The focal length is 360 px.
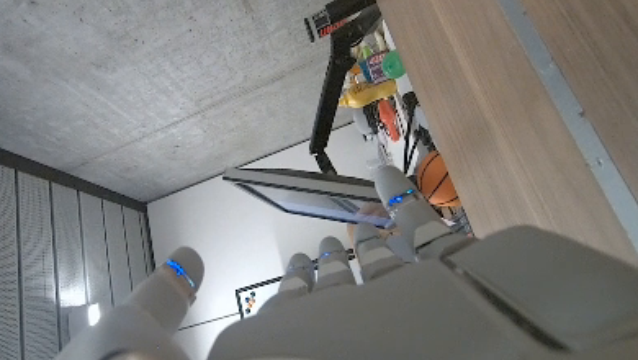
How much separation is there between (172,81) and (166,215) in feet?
4.099

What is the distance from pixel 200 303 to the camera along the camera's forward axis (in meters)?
2.260

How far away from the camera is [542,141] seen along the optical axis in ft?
0.905

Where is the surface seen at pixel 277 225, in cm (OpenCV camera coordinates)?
(-28.1, 26.8, 233.7)

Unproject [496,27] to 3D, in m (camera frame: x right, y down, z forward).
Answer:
(0.117, -0.096, 0.286)

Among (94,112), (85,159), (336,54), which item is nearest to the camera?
(336,54)

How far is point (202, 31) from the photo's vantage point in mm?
1306

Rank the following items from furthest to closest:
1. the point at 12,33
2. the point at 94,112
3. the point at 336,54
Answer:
the point at 94,112 → the point at 12,33 → the point at 336,54

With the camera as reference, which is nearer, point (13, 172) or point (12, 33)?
point (12, 33)

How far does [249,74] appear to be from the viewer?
5.373 ft

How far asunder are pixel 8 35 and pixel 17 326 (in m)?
1.069

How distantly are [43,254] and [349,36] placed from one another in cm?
163.6

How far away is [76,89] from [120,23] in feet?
1.242

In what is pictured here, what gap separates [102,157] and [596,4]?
205.3 centimetres

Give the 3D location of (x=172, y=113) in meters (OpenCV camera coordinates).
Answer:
(-0.716, -0.300, 1.675)

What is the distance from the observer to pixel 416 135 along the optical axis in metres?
0.794

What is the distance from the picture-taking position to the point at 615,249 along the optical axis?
0.786 ft

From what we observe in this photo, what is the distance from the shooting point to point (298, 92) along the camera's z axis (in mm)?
1928

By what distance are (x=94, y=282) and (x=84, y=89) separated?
101.2 centimetres

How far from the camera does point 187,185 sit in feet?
8.155

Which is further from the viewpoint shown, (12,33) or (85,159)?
(85,159)

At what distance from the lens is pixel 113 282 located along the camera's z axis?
6.287 feet

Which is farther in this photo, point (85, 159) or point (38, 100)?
point (85, 159)
